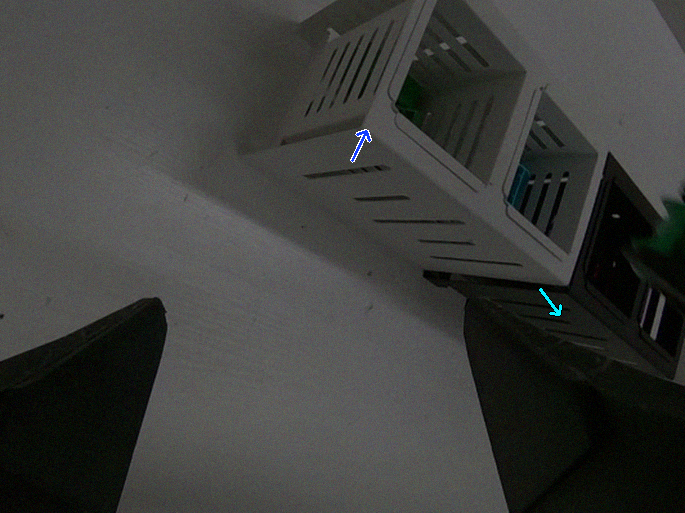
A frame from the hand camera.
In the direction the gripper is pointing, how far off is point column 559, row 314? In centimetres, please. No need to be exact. 11 centimeters.
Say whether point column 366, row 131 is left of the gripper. No.
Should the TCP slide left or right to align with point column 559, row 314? Right.
